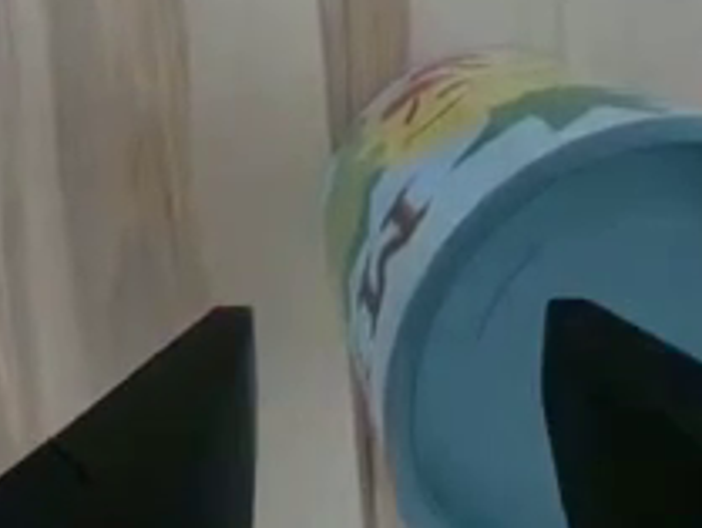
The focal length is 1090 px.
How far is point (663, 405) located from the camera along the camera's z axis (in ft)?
0.271

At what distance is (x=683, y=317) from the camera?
0.447 feet

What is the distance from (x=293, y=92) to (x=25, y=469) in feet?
0.418

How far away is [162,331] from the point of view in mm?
199

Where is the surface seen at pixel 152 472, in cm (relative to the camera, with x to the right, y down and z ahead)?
(-1.3, 1.3, 7.0)

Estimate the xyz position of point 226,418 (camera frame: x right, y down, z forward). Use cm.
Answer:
(-1.0, 1.1, 8.3)

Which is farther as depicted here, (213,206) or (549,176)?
(213,206)

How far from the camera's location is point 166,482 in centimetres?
7.0

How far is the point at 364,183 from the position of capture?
0.158 m

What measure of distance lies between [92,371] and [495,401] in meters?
0.093

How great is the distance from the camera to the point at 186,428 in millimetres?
77

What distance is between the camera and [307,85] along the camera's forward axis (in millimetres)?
190

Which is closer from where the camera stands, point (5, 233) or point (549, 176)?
point (549, 176)

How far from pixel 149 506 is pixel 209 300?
0.133 metres

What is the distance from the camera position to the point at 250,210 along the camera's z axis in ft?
0.641

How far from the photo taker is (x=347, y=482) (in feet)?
0.698

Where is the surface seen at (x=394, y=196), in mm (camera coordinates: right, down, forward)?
(5, -9, 138)

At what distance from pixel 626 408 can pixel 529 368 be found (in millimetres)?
46

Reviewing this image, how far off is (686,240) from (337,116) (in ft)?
0.253
